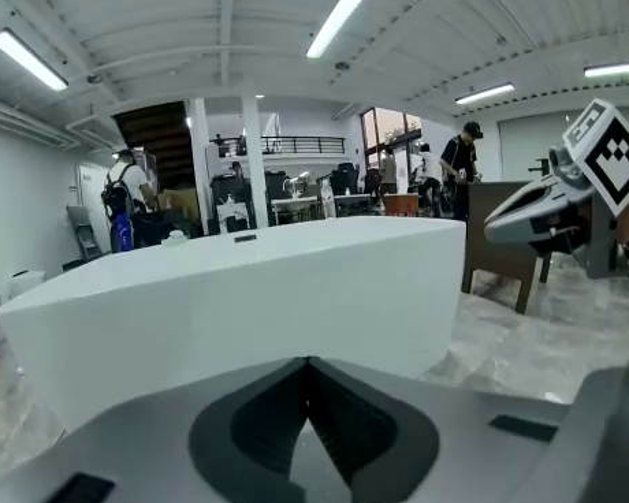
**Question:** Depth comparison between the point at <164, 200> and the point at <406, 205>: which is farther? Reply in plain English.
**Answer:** The point at <406, 205> is further.

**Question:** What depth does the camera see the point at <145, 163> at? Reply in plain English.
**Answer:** The camera is 2.28 metres from the point at <145, 163>.

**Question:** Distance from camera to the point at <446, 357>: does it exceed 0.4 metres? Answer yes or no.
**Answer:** Yes.

